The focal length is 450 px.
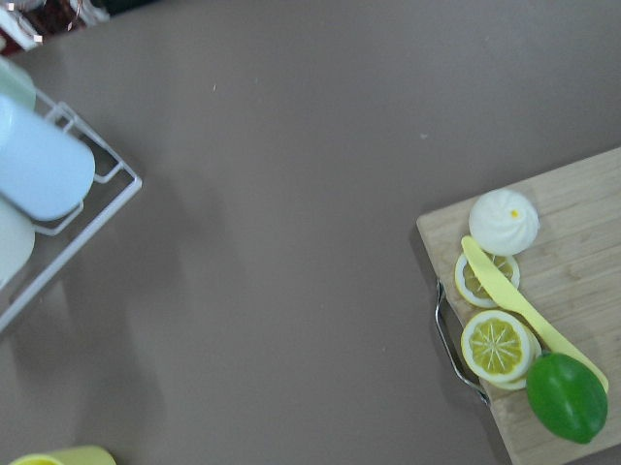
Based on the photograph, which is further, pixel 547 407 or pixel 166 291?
pixel 166 291

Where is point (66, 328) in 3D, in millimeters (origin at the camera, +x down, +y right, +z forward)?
(94, -246, 453)

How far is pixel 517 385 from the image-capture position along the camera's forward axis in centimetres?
38.5

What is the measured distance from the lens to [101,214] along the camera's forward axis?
18.59 inches

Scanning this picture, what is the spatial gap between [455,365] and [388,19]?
37.4 centimetres

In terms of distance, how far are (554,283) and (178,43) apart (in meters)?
0.471

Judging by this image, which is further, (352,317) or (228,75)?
(228,75)

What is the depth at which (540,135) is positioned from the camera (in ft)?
1.513

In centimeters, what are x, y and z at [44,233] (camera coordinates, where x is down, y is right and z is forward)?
(-0.1, -27.9, 47.1)

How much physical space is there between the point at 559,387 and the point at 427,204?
7.76 inches

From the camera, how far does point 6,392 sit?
44.3 cm

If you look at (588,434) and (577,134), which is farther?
(577,134)

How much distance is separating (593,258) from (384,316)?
19.8 cm

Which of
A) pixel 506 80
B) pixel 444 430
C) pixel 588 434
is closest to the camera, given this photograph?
pixel 588 434

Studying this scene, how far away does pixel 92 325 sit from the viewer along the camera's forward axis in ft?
1.484

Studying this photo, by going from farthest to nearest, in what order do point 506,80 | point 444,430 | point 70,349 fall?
point 506,80 > point 70,349 > point 444,430

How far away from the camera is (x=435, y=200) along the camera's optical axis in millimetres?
454

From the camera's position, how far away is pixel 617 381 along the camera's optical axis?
15.33 inches

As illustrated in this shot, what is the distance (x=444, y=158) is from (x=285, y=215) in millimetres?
173

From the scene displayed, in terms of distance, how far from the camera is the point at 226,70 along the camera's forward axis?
50.5cm

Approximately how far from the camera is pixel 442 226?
43.1cm

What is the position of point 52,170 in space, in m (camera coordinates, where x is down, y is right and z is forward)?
(-0.052, -0.207, 0.362)

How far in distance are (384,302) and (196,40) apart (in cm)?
36.2
